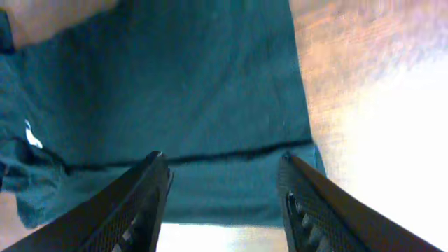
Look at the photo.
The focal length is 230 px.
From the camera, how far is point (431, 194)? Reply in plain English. Point (431, 194) lies at roughly 19.5 centimeters from the camera.
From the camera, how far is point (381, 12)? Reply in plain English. Point (381, 12) lies at roughly 17.4 centimeters from the camera.
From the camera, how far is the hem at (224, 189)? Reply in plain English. The hem at (224, 189) lies at roughly 27.1 centimeters from the camera.
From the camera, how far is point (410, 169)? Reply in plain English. Point (410, 169) lies at roughly 19.6 centimeters from the camera.
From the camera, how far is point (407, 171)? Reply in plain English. Point (407, 171) lies at roughly 19.7 centimeters from the camera.
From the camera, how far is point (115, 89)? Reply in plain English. Point (115, 89) lies at roughly 29.2 centimeters from the camera.
